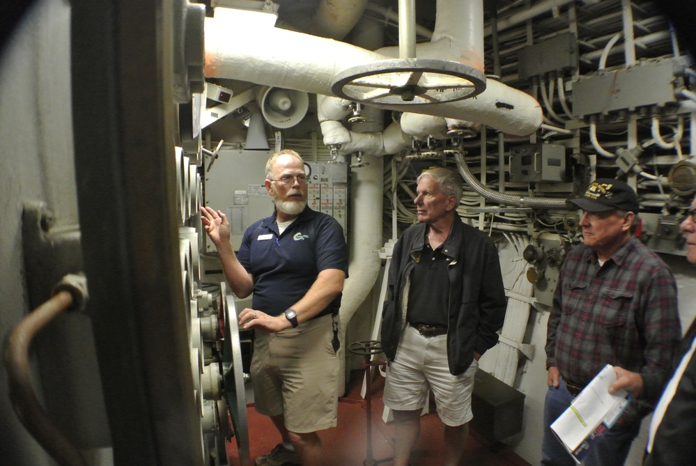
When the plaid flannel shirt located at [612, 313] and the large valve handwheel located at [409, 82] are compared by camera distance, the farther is the plaid flannel shirt.
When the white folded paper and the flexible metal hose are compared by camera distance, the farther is the flexible metal hose.
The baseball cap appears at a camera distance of 5.1 feet.
